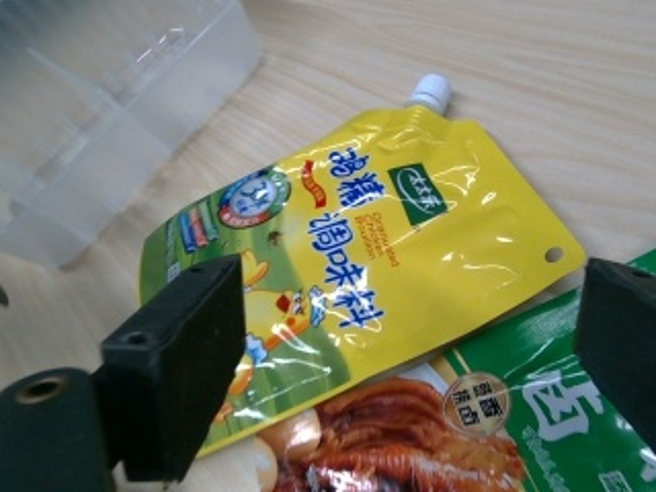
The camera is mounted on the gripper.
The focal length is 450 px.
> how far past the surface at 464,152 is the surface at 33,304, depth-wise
9.0 centimeters.
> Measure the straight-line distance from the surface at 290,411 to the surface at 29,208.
19.0 centimeters.
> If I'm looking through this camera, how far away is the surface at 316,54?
32.1 centimeters.
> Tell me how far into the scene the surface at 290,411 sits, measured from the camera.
18.7 centimeters.
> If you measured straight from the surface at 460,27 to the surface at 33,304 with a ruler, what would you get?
32.9 centimeters.
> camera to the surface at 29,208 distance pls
26.2 centimeters.
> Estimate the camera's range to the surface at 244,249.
22.5 centimeters.
